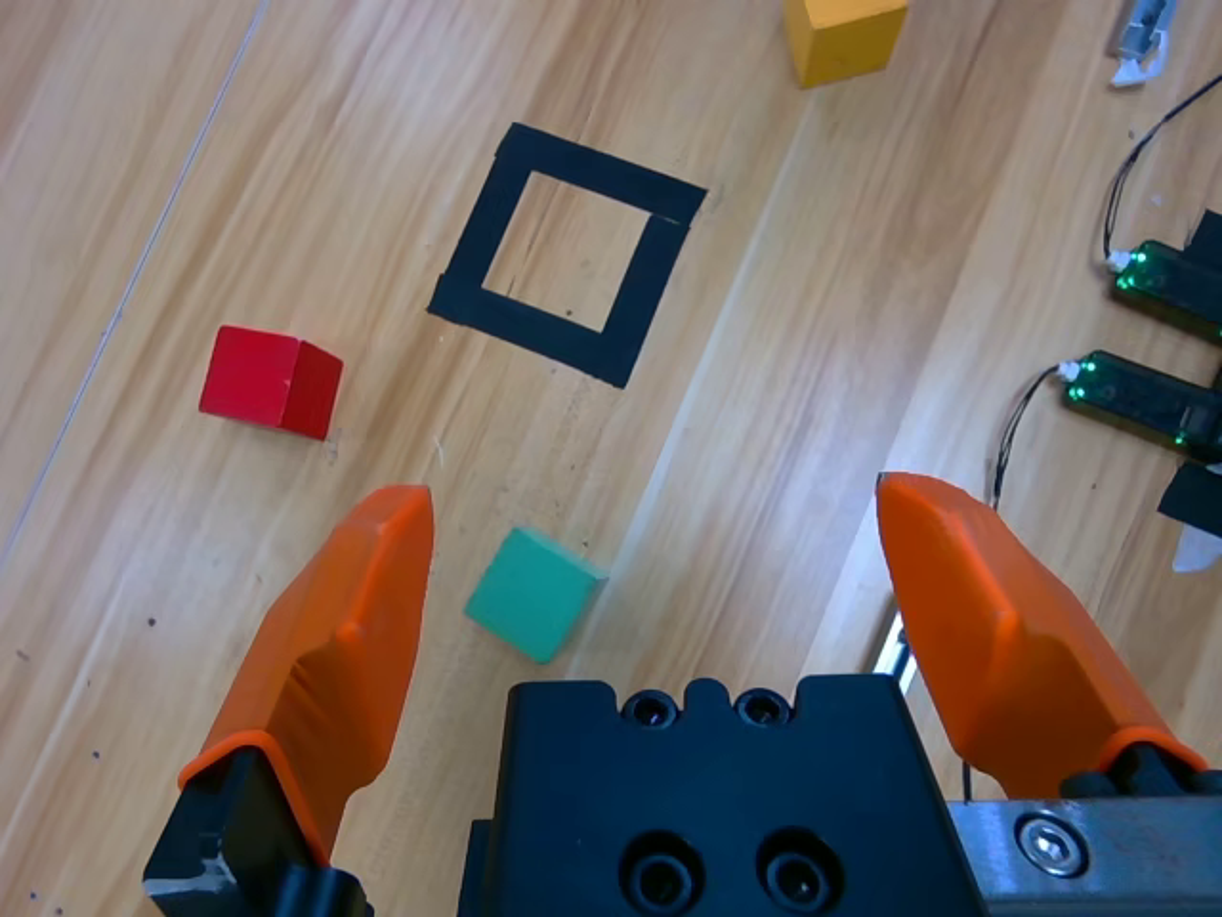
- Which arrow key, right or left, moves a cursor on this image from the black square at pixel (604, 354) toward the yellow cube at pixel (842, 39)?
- right
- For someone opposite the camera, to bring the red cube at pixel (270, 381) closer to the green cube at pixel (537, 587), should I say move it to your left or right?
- left
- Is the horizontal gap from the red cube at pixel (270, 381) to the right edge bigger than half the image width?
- yes
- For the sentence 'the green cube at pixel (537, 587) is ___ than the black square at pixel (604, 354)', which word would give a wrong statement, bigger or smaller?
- bigger
